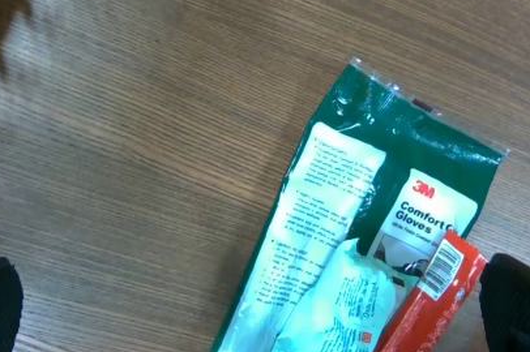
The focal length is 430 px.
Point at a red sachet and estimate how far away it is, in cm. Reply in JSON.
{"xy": [414, 330], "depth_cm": 23.7}
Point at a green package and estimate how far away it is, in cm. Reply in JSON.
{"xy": [388, 177], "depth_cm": 27.2}
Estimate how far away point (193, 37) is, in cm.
26.6
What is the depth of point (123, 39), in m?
0.259
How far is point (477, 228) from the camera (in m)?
0.300
